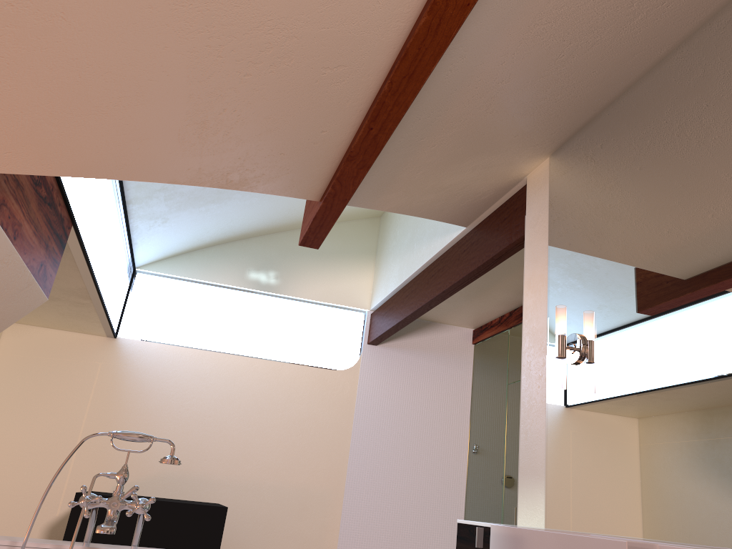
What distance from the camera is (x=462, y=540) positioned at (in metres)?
2.26

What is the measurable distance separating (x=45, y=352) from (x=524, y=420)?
380 centimetres

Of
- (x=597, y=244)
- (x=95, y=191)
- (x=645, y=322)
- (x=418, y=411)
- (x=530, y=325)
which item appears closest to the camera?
(x=645, y=322)

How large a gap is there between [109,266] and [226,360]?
1331mm

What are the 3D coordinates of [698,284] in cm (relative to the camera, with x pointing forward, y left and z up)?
(190, -100, 4)

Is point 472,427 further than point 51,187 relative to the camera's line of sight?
Yes

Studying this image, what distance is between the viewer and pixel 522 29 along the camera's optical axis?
1895mm

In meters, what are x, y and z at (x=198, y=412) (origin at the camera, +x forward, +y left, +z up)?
(5.05, 1.34, -0.90)

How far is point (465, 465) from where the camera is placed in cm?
556

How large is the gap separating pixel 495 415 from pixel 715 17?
3652 mm

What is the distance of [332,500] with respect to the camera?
516 cm

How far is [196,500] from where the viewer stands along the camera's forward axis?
16.0ft

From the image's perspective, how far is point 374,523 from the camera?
17.1 ft

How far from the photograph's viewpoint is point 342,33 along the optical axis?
5.39 ft

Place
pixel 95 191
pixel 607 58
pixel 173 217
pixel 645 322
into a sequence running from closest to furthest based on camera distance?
pixel 645 322, pixel 607 58, pixel 95 191, pixel 173 217

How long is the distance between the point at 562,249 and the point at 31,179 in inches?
81.0

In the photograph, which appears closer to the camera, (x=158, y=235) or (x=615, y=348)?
(x=615, y=348)

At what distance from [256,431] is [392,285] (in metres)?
1.62

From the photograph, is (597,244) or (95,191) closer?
(597,244)

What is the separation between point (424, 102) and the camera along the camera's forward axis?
215 cm

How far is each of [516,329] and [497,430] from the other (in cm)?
84

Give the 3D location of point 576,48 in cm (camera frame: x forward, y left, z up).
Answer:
(210, -70, 84)

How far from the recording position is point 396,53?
1.81 m
